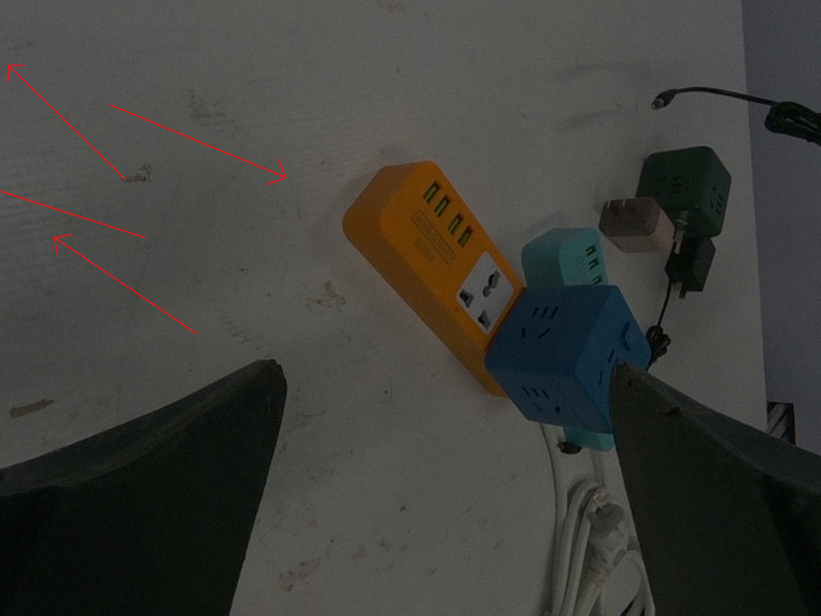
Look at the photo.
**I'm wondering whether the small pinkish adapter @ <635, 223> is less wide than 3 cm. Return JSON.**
{"result": false}

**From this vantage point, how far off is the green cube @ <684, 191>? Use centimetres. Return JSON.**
{"result_cm": 44.8}

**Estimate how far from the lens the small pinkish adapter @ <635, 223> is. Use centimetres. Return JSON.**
{"result_cm": 42.4}

